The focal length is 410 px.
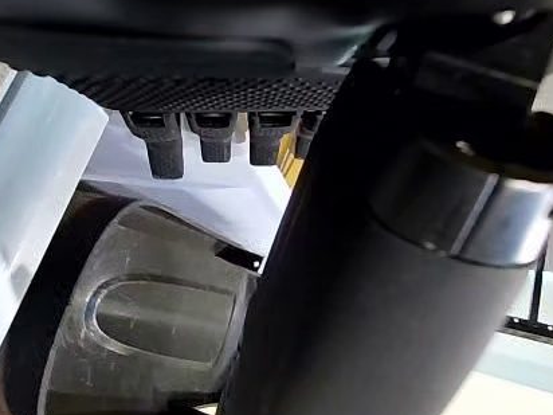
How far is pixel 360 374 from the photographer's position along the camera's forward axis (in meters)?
0.069

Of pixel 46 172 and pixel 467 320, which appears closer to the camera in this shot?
pixel 467 320

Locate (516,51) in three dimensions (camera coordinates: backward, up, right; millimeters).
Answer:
(-53, 20, 30)

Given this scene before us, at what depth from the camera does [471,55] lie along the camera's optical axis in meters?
0.053

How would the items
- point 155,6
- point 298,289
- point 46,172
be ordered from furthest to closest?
point 46,172 → point 298,289 → point 155,6

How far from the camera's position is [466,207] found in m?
0.054

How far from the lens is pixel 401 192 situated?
0.182 feet

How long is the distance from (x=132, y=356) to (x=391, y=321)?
0.315m

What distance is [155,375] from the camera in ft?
1.174

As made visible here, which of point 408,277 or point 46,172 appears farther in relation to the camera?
point 46,172

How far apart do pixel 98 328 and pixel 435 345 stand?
0.909ft

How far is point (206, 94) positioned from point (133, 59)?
0.070 feet

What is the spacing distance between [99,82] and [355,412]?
7.4 centimetres

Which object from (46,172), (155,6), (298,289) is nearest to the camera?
(155,6)

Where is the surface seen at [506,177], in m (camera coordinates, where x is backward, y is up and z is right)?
(-0.052, 0.004, 0.028)

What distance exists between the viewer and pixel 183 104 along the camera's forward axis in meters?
0.081

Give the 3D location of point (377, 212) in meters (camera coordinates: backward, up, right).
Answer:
(-0.057, -0.001, 0.014)

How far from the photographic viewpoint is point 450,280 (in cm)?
5.9

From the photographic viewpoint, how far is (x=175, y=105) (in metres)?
0.082

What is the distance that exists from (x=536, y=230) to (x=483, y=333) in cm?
2.0

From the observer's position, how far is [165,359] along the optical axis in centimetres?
36.3
